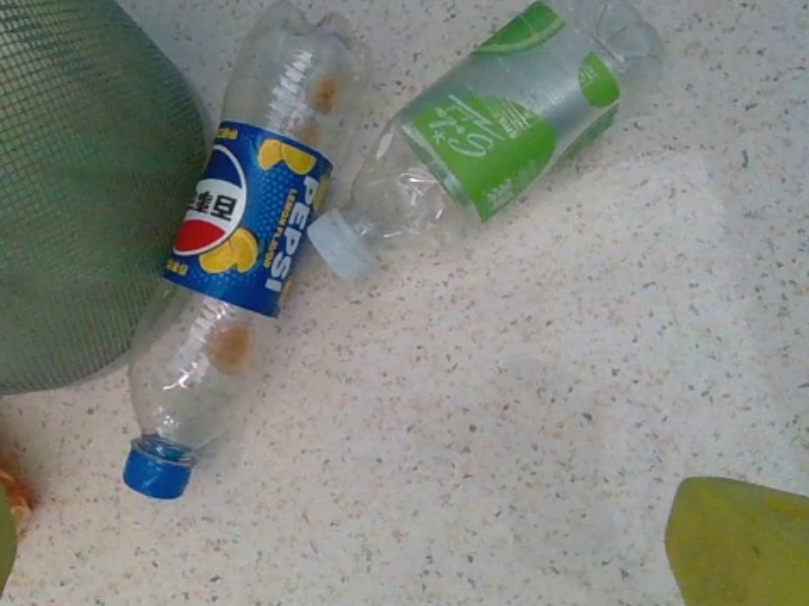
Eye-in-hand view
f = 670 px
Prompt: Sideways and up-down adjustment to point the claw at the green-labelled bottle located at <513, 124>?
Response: right 7.1 centimetres / up 0.6 centimetres

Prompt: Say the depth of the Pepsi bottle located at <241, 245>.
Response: roughly 28.7 centimetres

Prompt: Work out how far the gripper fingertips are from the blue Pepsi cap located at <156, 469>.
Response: roughly 22.6 centimetres

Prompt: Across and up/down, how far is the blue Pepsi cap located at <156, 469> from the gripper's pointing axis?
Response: left 7.9 centimetres / down 14.1 centimetres

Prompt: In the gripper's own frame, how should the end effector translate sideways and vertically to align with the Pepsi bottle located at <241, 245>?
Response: left 4.0 centimetres / down 4.7 centimetres

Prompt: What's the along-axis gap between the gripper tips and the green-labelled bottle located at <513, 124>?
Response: roughly 19.2 centimetres

